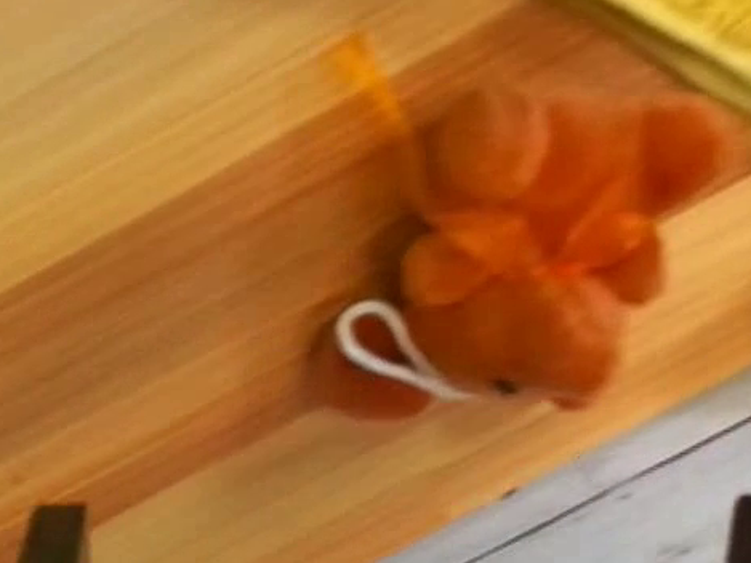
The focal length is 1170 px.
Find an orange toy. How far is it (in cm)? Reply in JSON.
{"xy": [545, 178], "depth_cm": 20.2}
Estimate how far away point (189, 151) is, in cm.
21.4
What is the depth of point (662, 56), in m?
0.220
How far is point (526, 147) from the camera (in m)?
0.198
